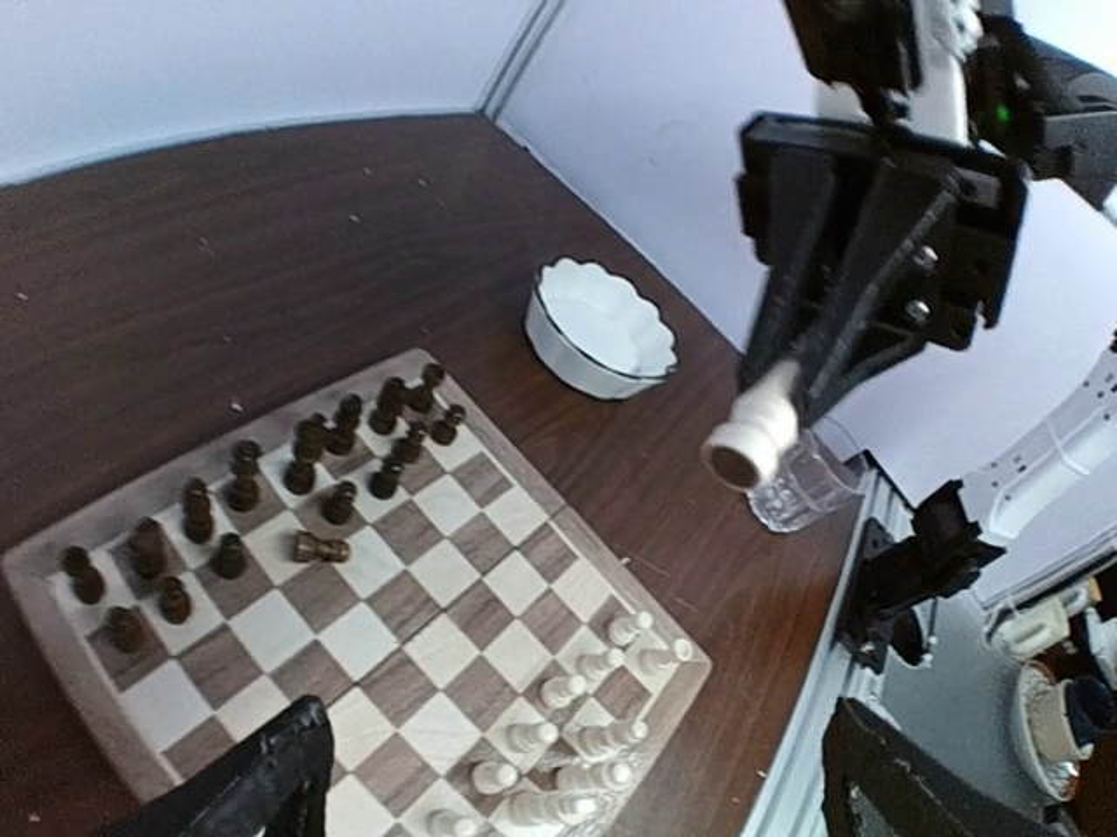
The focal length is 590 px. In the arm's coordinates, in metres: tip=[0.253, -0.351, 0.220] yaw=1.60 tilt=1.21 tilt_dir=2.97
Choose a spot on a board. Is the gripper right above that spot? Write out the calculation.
Board: at (475, 588)
Where the gripper would land: (381, 802)
Error right in the image ≈ 0.032 m
Error up in the image ≈ 0.118 m
Image right, in the arm's axes = (cos(yaw), sin(yaw)) = (cos(1.60), sin(1.60)) = (-0.029, 1.000)
Image up, in the arm's axes = (-sin(yaw), cos(yaw)) = (-1.000, -0.029)
Move = error right * image right + error up * image up = 0.032 * (-0.029, 1.000) + 0.118 * (-1.000, -0.029) = (-0.119, 0.029) m
New position = tip + move = (0.253, -0.351) + (-0.119, 0.029) = (0.134, -0.322) m
Distance to move = sqrt((-0.119)^2 + 0.029^2) = 0.122 m
Lined up (within 0.02 m)? 0.122 >= 0.02, so no
